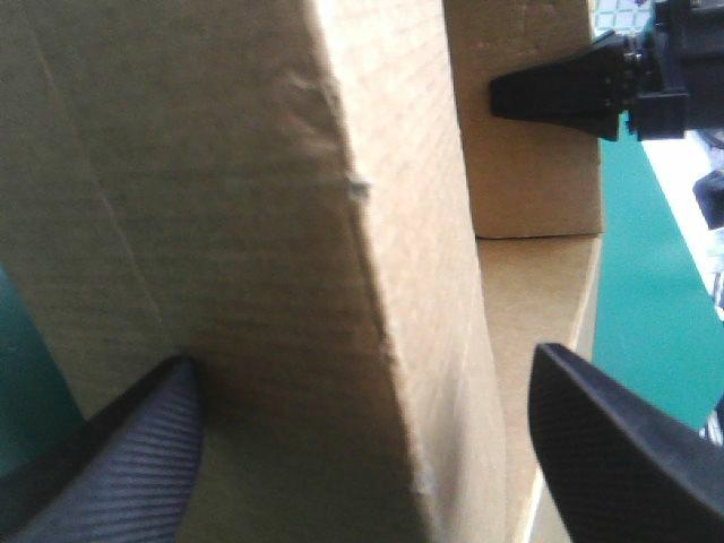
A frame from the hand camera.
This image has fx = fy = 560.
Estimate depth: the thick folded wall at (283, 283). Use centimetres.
9.6 cm
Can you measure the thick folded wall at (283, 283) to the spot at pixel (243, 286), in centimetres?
0.9 cm
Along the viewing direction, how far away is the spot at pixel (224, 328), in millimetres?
108 mm
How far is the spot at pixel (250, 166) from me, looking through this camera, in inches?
3.5 in
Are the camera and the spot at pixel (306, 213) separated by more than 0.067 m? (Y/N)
Y
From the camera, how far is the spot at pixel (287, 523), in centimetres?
12.6 cm
